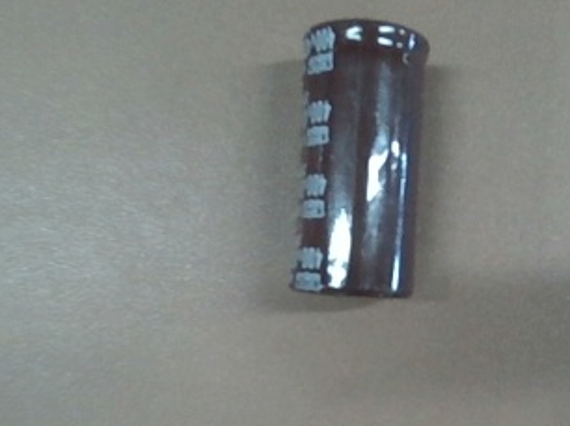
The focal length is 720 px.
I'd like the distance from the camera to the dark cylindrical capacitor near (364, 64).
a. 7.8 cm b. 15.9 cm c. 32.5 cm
b
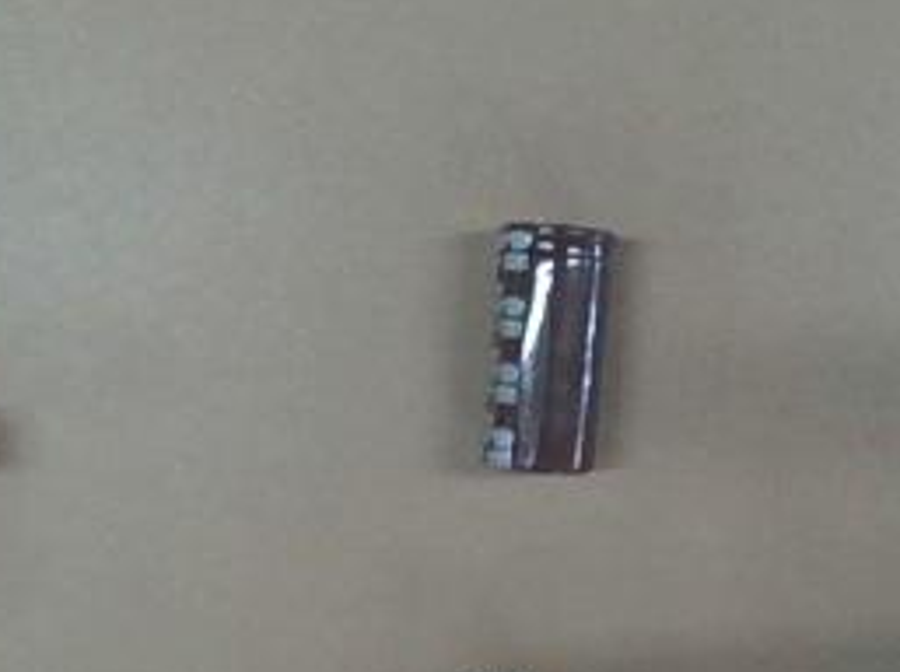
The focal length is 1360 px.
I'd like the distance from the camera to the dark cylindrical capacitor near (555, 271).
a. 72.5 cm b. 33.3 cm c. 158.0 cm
b
